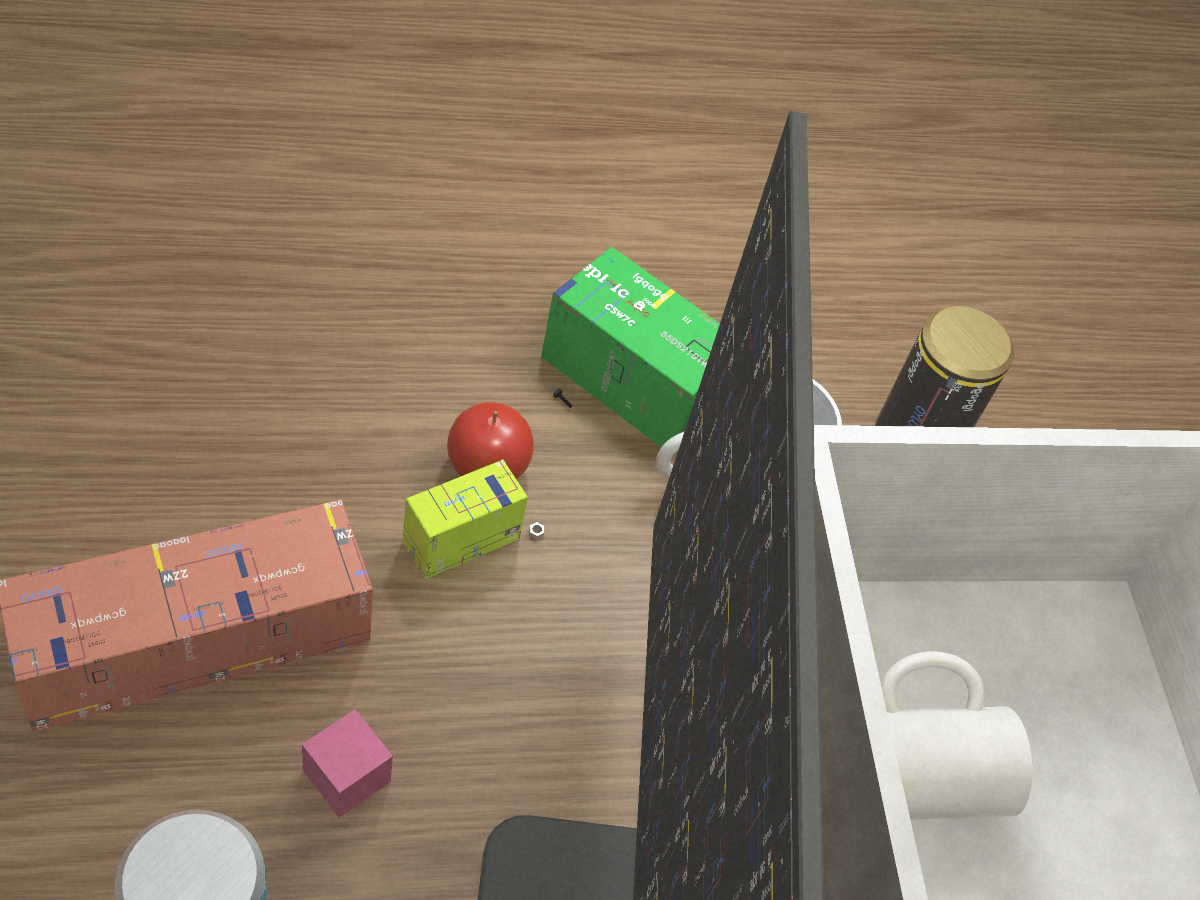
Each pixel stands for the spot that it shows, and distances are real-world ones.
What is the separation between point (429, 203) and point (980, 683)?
0.579m

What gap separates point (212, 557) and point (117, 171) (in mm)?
414

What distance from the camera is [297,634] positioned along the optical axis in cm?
92.8

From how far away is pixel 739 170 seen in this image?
50.58 inches

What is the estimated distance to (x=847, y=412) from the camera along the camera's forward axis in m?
1.144

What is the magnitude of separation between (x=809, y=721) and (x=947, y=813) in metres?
0.463

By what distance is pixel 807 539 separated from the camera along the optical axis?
54.1 cm

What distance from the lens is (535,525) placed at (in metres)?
1.037

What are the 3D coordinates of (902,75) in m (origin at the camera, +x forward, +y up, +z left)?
(1.394, 0.350, -0.283)

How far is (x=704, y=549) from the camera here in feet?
2.425

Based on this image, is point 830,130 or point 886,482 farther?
point 830,130

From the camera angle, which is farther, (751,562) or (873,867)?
(873,867)

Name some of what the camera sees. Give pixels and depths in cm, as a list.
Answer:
- mug (958, 749): 90.9 cm
- box (463, 518): 97.3 cm

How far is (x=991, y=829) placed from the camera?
0.956 meters

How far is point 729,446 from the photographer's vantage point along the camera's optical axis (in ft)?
2.325

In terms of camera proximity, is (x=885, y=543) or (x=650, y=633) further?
(x=885, y=543)

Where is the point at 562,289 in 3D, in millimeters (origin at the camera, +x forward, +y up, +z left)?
(1074, 116, 27)

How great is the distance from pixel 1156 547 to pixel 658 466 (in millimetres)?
355
